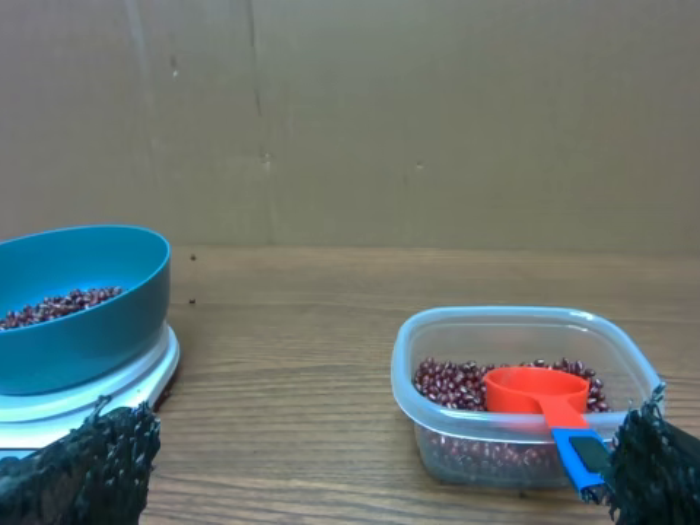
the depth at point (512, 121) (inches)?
I'd estimate 21.4 in.
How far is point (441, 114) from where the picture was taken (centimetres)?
Around 55.1 cm.
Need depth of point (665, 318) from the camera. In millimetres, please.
About 452 mm from the camera.
